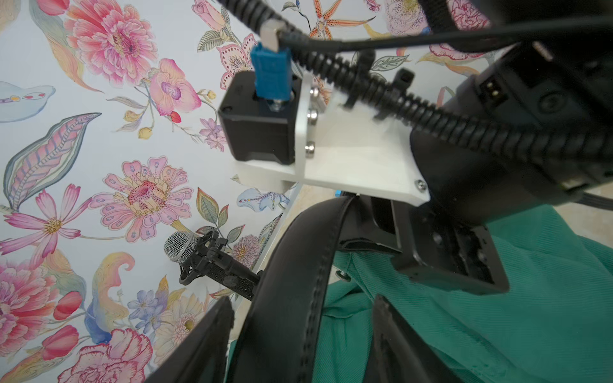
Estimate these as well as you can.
How far does the camera sit from the point at (188, 257)? -> 14.2 inches
Looking at this photo, what's the depth of the point at (440, 171)? -> 3.8 inches
Of the two, the point at (250, 257) and the point at (128, 332), which one is farther back? -> The point at (250, 257)
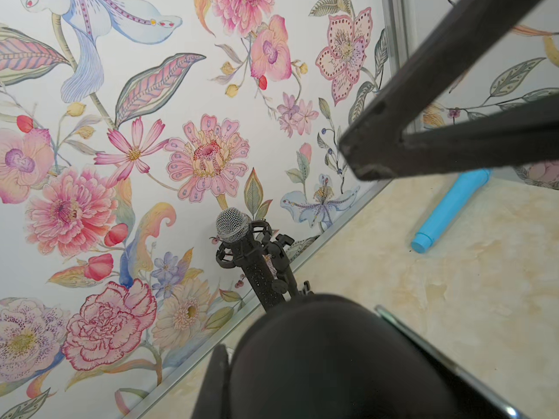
How far does the camera sit from the point at (19, 264)? -> 13.4 inches
Looking at this photo, what's the depth of the point at (263, 55)? -> 19.2 inches
Of the two, the point at (115, 97) and the point at (15, 100), which one is farther back? -> The point at (115, 97)
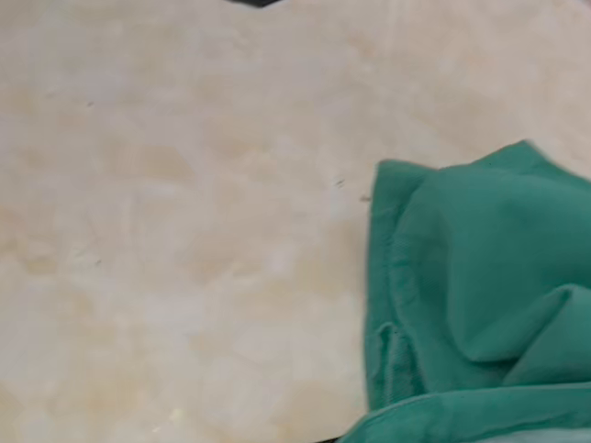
How far does the camera sit from the point at (390, 338)? -> 12.3 inches
Looking at this photo, what's the depth of the point at (575, 31)? -> 21.4 inches
Of the two, the point at (566, 227) and the point at (523, 70), which one is farther back? -> The point at (523, 70)
